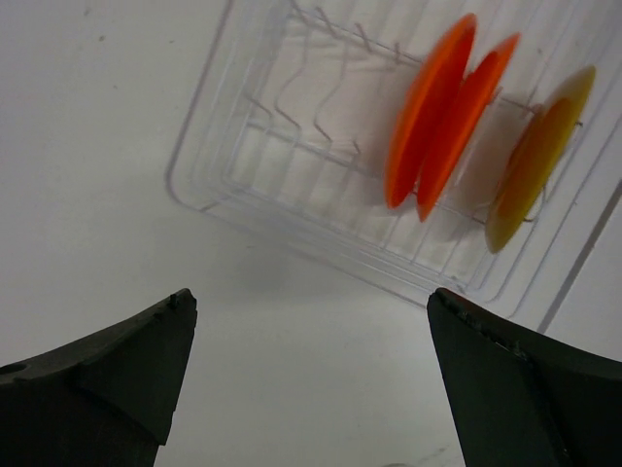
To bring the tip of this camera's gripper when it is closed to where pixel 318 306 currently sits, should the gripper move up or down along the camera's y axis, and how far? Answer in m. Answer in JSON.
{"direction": "down", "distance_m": 0.052}

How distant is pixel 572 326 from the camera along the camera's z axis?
1.299 ft

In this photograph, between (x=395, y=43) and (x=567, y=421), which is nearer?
(x=567, y=421)

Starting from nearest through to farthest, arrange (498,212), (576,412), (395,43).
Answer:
1. (576,412)
2. (498,212)
3. (395,43)

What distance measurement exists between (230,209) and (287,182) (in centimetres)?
6.5

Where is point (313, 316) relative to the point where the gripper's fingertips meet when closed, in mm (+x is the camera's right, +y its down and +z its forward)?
(0, 62, 258)

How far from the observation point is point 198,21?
365 mm

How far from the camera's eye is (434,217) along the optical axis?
38.4 cm

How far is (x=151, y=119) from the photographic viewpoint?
0.382m

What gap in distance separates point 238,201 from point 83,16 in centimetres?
23.4

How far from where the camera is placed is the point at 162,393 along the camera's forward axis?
11.4 centimetres

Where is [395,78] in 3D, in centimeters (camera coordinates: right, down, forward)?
(7.6, -15.1, 36.5)

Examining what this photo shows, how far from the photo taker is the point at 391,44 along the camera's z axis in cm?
36.0

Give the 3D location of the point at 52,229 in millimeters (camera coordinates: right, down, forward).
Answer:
(-281, -7, 404)

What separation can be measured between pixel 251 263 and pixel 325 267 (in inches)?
3.05

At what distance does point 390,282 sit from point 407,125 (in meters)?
0.199

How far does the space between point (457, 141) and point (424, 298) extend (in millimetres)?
209

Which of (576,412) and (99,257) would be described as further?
(99,257)

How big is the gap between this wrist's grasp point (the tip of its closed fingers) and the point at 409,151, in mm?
144

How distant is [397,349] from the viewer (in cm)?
40.9

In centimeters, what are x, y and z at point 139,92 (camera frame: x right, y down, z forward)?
(-17.6, -14.3, 37.8)

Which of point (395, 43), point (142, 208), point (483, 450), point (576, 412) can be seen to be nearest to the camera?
point (576, 412)

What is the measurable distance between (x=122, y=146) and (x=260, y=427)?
1.113ft

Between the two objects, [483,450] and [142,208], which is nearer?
[483,450]

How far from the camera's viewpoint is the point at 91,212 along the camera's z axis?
400 millimetres

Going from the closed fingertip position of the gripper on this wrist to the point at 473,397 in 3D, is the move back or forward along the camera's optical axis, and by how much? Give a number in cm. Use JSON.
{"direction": "back", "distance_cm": 4.2}

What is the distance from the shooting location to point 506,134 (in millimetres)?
368
